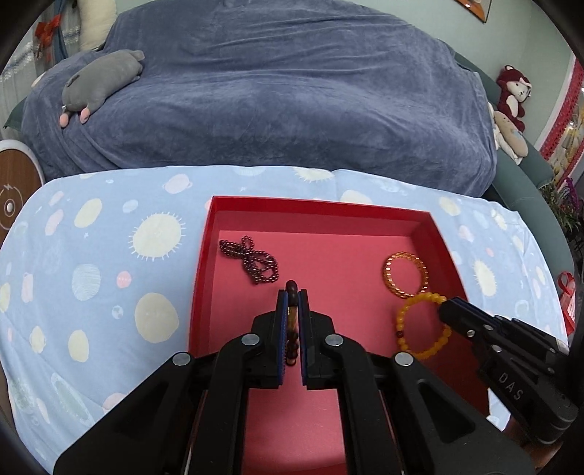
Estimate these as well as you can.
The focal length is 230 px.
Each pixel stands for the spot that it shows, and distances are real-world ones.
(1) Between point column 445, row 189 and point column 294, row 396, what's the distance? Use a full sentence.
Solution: The straight-line distance between point column 445, row 189 and point column 294, row 396 is 41.0 in.
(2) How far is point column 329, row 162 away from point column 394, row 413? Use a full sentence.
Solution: A string stretched from point column 329, row 162 to point column 394, row 413 would measure 29.2 in.
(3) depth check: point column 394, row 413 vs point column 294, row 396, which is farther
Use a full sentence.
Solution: Of the two, point column 394, row 413 and point column 294, row 396, the farther is point column 294, row 396.
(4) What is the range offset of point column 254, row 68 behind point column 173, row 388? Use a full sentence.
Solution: Point column 254, row 68 is farther from the camera than point column 173, row 388 by 27.2 in.
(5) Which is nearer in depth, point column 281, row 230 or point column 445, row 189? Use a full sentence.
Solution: Of point column 281, row 230 and point column 445, row 189, the one in front from the camera's view is point column 281, row 230.
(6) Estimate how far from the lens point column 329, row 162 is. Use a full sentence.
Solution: The z-distance from the camera to point column 329, row 162 is 28.3 in.
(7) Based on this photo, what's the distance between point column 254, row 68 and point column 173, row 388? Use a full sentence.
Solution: The straight-line distance between point column 254, row 68 and point column 173, row 388 is 40.7 in.
